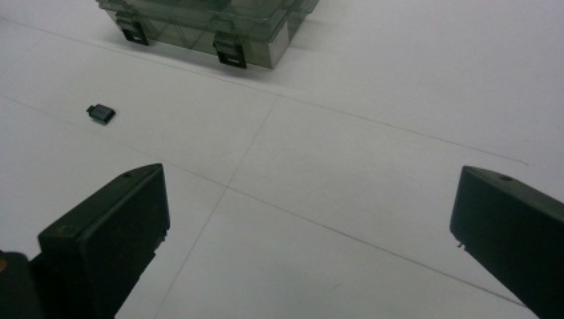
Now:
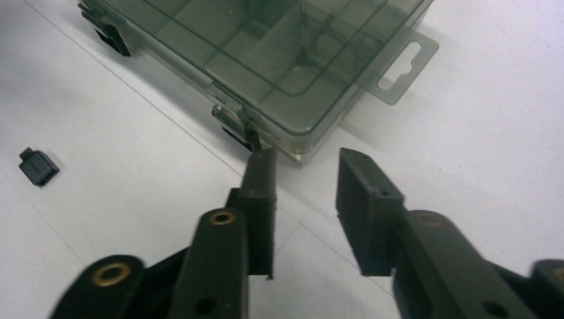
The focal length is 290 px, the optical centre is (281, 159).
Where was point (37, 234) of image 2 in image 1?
[110, 149]
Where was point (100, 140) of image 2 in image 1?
[140, 91]
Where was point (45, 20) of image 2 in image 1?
[83, 42]
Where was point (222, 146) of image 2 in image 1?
[222, 73]
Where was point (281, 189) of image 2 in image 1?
[263, 83]
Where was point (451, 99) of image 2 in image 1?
[349, 20]
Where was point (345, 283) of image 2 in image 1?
[314, 114]
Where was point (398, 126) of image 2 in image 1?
[323, 39]
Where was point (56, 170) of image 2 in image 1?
[114, 112]
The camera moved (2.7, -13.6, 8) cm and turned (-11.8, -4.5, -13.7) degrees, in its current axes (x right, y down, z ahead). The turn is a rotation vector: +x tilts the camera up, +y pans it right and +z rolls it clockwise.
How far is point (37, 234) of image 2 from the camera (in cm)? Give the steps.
Match in image 1: (110, 149)
Lens distortion: small
With the camera's turn undone = (110, 149) rotated by (11.8, 4.5, 13.7) degrees = (147, 52)
Disparity in y = 52 - 234 = -182 px
Pixels from centre = 52 - 159 = -107 px
Depth = (focal length * move down - pixels from centre * move ahead) / disparity = (290 * (-13.6) - (-107) * 8) / (-182) = (-3944 - (-856)) / (-182) = -3088 / (-182) = 17.0 cm
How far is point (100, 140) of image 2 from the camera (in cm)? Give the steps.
Match in image 1: (140, 91)
Lens distortion: small
With the camera's turn undone = (140, 91) rotated by (11.8, 4.5, 13.7) degrees = (185, -4)
Disparity in y = -4 - 140 = -144 px
Pixels from centre = -4 - 159 = -163 px
Depth = (focal length * move down - pixels from centre * move ahead) / disparity = (290 * (-13.6) - (-163) * 8) / (-144) = (-3944 - (-1304)) / (-144) = -2640 / (-144) = 18.3 cm
